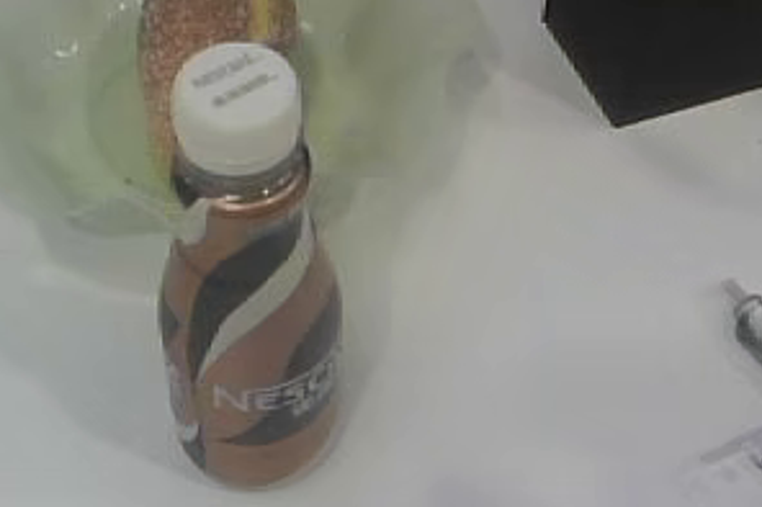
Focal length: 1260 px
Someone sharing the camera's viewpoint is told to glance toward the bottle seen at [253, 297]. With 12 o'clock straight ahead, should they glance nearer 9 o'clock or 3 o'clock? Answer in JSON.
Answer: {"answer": "9 o'clock"}
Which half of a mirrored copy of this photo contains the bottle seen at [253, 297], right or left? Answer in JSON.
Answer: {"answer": "right"}
